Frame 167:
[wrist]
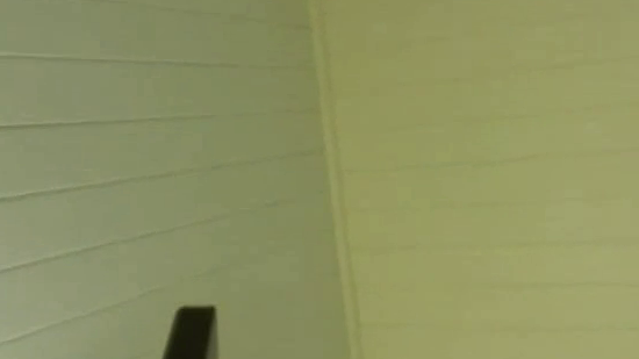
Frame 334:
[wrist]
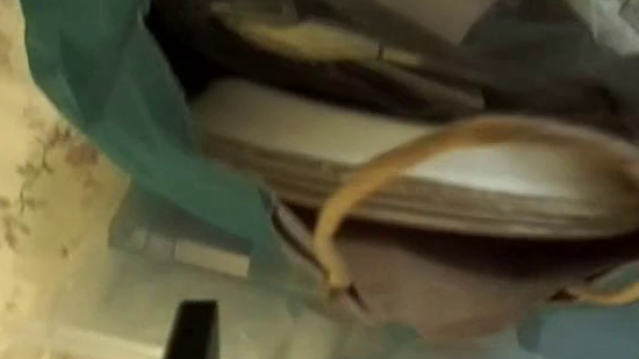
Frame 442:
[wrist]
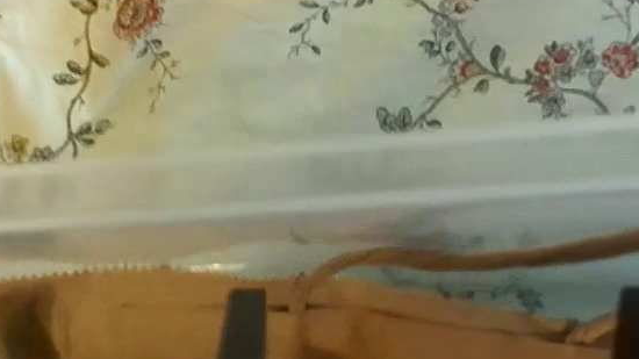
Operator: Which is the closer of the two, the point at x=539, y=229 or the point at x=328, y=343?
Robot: point at x=328, y=343
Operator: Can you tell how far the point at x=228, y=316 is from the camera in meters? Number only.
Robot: 0.15
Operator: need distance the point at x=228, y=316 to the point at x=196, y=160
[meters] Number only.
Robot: 0.24
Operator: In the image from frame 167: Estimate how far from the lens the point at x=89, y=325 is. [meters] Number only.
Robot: 1.14
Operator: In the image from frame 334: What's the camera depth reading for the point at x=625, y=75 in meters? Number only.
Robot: 0.36
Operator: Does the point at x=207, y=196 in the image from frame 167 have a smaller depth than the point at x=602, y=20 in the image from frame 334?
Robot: Nope
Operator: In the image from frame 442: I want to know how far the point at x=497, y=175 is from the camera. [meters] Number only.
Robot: 0.37
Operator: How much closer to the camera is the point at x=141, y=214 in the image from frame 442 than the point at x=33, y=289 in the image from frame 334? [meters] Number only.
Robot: 0.28
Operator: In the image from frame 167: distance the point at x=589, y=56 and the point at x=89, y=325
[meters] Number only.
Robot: 0.97
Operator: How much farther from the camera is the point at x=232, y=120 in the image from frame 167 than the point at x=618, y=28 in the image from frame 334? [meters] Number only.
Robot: 1.14
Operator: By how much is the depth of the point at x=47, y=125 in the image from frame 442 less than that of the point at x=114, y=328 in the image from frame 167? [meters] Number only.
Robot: 0.78
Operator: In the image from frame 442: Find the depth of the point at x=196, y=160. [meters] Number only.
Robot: 0.38
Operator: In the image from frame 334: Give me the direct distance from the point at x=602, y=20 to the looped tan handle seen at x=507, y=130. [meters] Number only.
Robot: 0.05
